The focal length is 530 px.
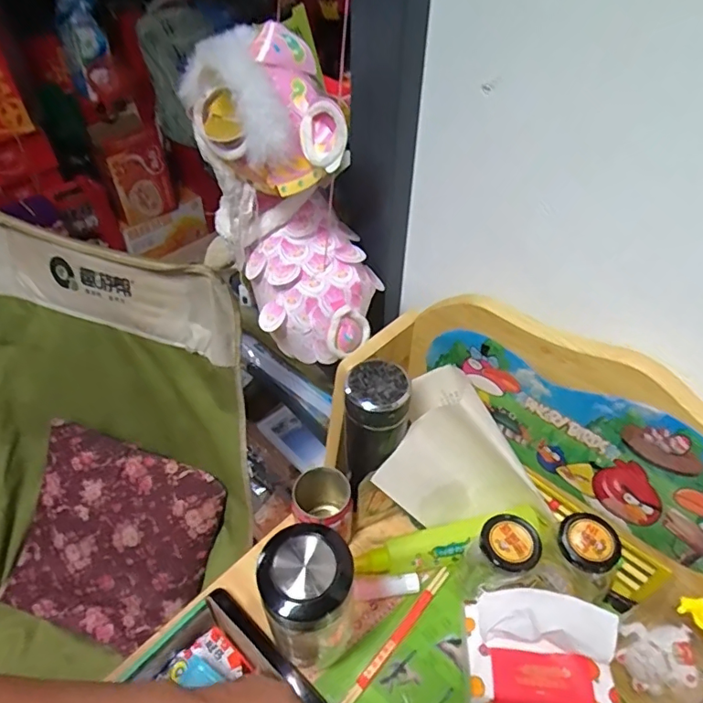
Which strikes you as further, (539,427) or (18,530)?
(18,530)

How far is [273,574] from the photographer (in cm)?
42.0

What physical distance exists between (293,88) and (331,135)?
51mm

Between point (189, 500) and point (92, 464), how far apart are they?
0.215m

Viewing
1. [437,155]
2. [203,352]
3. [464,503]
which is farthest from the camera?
[203,352]

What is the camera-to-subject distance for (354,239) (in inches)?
22.83

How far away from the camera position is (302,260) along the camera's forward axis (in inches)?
20.95

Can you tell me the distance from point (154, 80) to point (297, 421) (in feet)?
4.248

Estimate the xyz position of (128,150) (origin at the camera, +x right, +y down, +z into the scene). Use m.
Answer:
(-0.857, -0.773, 2.050)

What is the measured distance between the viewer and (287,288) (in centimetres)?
52.3

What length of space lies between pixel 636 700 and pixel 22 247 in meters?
1.025

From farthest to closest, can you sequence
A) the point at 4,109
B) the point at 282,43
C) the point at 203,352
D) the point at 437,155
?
1. the point at 4,109
2. the point at 203,352
3. the point at 437,155
4. the point at 282,43

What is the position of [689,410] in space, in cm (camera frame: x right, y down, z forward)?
(25.8, 4.5, 40.8)

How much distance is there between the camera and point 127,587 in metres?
0.973

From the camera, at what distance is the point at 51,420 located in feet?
3.338

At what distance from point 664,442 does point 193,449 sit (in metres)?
0.729

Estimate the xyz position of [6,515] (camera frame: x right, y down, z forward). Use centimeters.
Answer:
(-67.3, 31.9, 104.0)

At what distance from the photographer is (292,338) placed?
0.546 metres

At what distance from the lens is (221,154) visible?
48.4 cm

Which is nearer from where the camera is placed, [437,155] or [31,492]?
[437,155]

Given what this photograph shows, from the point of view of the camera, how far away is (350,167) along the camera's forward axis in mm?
559

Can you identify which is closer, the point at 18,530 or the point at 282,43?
the point at 282,43

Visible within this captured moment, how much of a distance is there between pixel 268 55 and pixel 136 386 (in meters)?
0.654
